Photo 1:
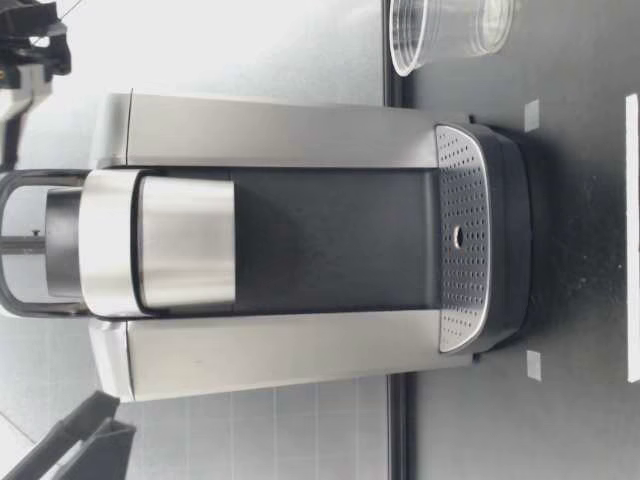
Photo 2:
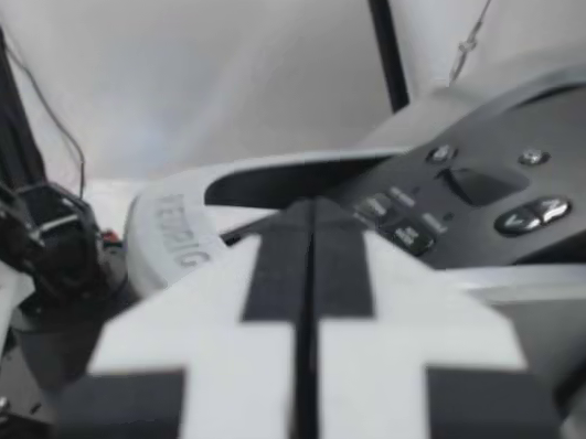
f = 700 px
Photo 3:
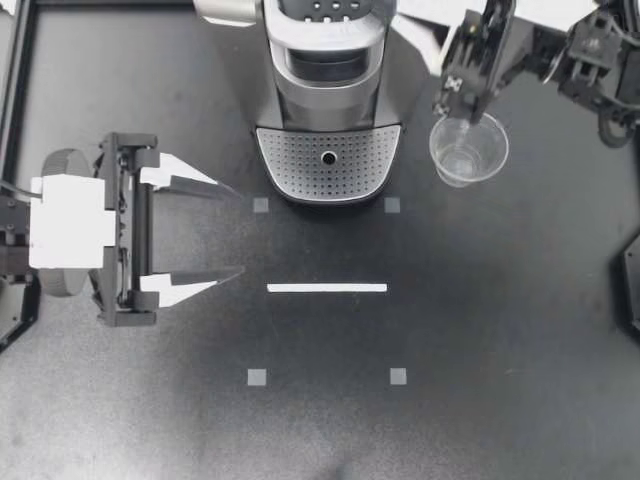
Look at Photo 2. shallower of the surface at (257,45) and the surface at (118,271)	the surface at (118,271)
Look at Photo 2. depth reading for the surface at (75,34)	94 cm
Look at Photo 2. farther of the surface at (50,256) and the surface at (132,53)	the surface at (132,53)
